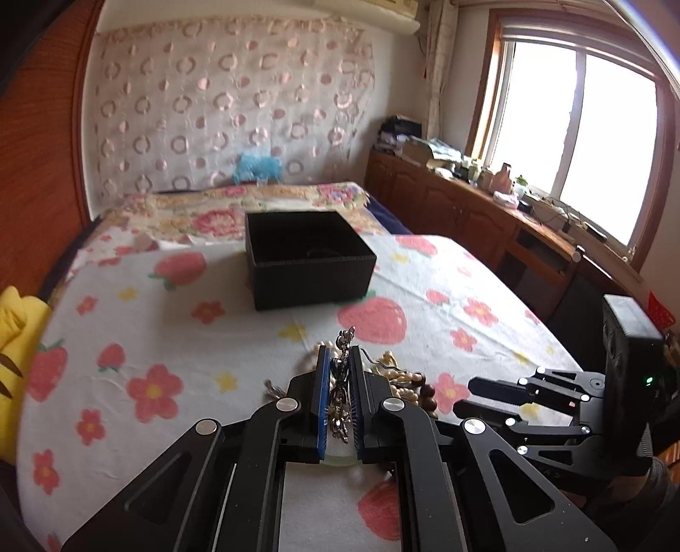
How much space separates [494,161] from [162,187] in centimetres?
263.9

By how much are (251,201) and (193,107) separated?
109.9cm

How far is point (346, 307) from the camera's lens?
288 mm

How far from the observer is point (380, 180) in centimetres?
209.3

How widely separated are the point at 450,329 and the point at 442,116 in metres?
2.227

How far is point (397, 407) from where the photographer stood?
0.076 metres

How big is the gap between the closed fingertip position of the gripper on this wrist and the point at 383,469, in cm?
10.3

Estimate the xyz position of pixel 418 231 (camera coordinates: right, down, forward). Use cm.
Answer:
(56.6, -41.0, 179.1)

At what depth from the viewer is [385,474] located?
0.151 metres

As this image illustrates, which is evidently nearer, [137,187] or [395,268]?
[395,268]

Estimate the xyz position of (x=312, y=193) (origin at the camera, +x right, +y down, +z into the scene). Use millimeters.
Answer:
(-152, -526, 1377)

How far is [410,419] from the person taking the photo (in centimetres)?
7.1

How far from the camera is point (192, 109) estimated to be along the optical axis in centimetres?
134.8

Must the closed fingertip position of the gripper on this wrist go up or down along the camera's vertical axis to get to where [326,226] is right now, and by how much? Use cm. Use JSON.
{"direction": "up", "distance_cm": 12.2}

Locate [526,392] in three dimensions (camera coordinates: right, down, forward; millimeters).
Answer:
(152, 85, 160)

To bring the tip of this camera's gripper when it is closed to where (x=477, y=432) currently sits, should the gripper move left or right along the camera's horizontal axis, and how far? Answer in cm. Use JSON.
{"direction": "right", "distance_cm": 4.1}

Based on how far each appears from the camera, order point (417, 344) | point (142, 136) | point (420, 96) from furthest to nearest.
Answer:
point (420, 96), point (142, 136), point (417, 344)

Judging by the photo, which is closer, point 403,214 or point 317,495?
point 317,495

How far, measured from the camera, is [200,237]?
877mm

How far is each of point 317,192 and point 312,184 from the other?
31.45 inches

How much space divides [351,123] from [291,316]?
2.160 metres

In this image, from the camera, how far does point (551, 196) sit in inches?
47.30

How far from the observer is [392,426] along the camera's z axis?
0.073 m

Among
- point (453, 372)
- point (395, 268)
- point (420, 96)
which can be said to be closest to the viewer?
point (453, 372)

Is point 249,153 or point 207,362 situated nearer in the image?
point 207,362

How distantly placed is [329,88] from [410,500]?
2285mm

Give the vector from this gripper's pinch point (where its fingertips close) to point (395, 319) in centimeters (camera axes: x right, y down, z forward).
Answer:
(6.3, 0.0, 15.5)
